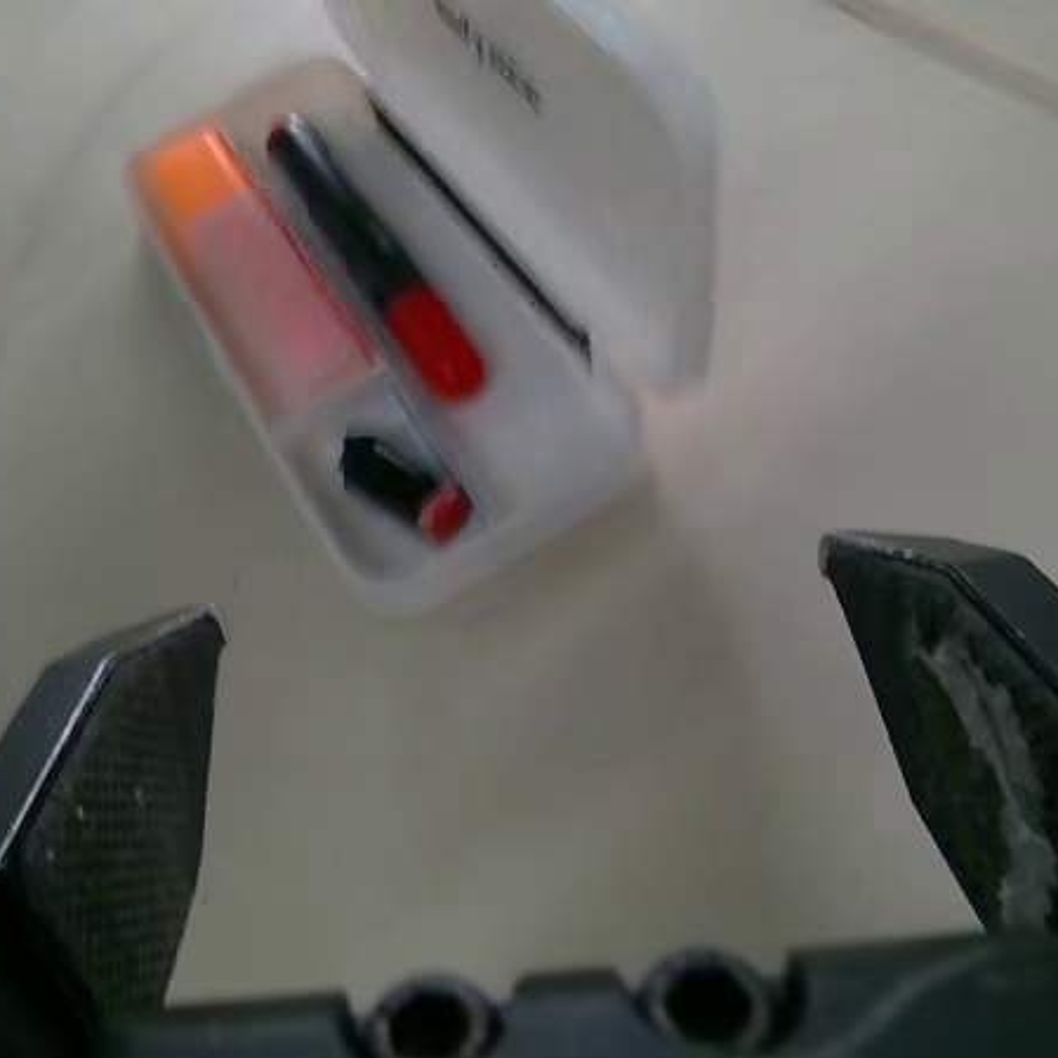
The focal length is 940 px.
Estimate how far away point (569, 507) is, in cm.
23.0
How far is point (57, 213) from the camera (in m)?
0.305
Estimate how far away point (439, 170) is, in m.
0.284
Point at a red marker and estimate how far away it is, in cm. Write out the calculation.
Location: (425, 328)
Endpoints: (351, 277), (399, 242)
Apparent size = sqrt((399 - 351)^2 + (277 - 242)^2) = 59 px
Real size ≈ 1.6 cm
Depth = focal length * real size / apparent size = 940 * 1.6 / 59 = 25.5 cm
